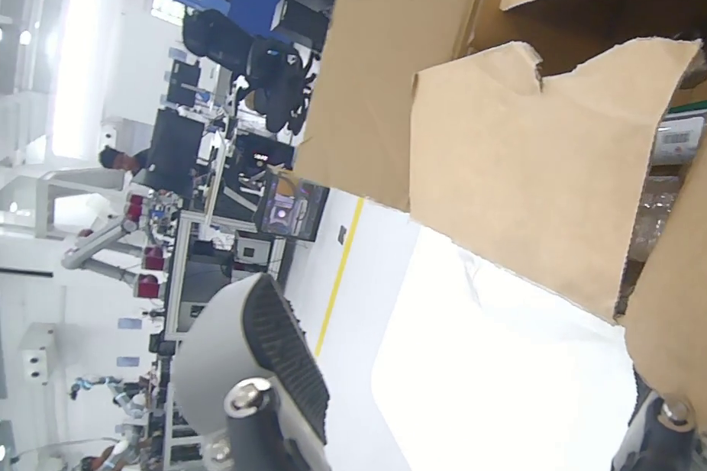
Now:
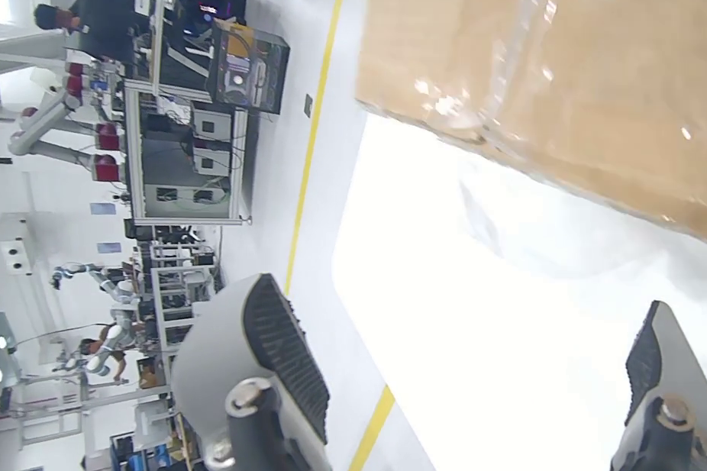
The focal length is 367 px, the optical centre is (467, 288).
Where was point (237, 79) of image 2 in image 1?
[281, 213]
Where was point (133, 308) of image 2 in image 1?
[144, 423]
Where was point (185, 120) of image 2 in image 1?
[228, 246]
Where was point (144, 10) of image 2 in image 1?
[206, 155]
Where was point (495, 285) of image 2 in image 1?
[538, 383]
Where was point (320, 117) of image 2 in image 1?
[352, 244]
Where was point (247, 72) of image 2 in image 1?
[291, 208]
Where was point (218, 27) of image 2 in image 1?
[270, 171]
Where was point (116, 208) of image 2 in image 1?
[143, 324]
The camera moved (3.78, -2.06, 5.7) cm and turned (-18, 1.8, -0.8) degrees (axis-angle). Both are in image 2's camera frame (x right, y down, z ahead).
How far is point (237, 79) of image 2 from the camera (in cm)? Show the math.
In image 1: (281, 213)
Lens distortion: too large to triangulate
Estimated depth ≈ 239.4 cm
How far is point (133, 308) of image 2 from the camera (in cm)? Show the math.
In image 1: (144, 423)
Lens distortion: too large to triangulate
Estimated depth ≈ 417.6 cm
